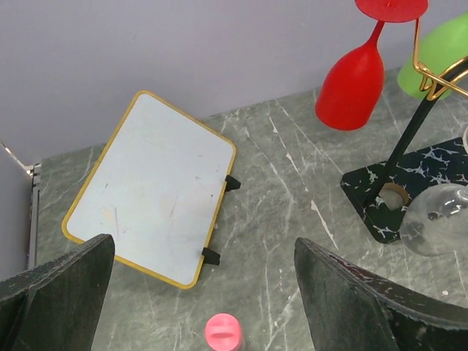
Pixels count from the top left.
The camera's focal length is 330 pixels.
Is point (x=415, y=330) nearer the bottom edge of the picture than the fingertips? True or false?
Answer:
true
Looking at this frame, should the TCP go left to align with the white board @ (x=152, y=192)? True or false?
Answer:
true
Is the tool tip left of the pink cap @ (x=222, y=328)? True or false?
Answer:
true
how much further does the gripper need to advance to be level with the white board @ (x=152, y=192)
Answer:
roughly 26.3 centimeters
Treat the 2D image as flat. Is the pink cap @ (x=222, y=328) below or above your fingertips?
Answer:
below
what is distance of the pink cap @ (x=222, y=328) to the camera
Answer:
roughly 35.9 centimeters
